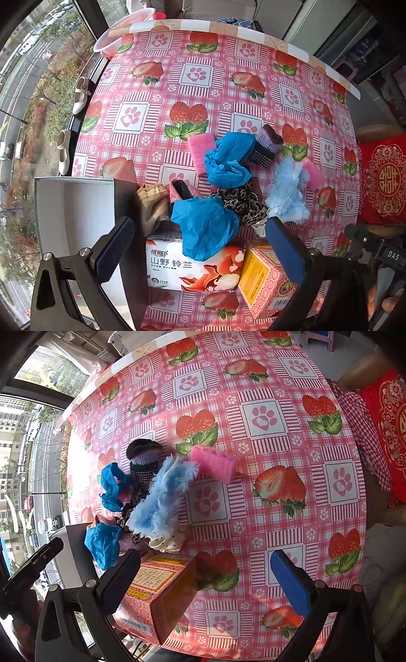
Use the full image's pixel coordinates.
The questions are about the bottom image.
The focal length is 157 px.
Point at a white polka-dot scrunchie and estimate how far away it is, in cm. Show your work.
Pixel: (168, 544)
Edges: (153, 549), (186, 538)
Apparent size = sqrt((186 - 153)^2 + (549 - 538)^2) = 35 px
Physical size: about 5.4 cm
Depth = focal length * physical size / apparent size = 157 * 5.4 / 35 = 24.2 cm
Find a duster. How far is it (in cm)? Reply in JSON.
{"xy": [162, 499], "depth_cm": 21.0}
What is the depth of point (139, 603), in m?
0.132
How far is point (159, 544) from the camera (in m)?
0.226
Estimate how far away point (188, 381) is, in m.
0.256
